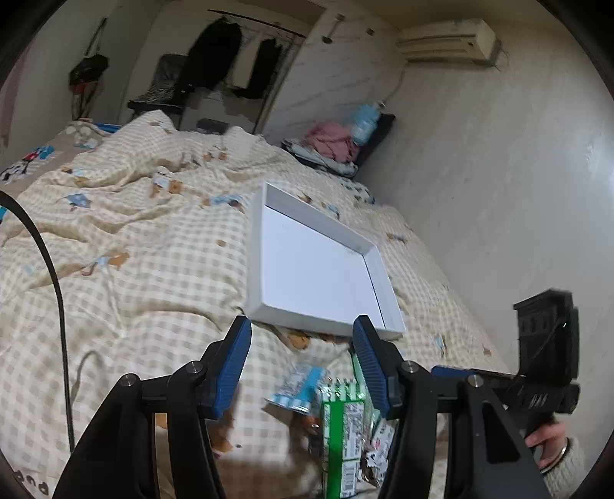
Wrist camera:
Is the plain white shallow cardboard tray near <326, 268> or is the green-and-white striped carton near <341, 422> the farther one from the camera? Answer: plain white shallow cardboard tray
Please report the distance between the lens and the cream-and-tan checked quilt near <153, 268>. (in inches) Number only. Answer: 8.7
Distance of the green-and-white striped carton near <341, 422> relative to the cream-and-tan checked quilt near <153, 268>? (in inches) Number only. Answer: 9.7
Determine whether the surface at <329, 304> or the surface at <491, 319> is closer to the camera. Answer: surface at <329, 304>
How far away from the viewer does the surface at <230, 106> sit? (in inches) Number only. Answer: 77.3
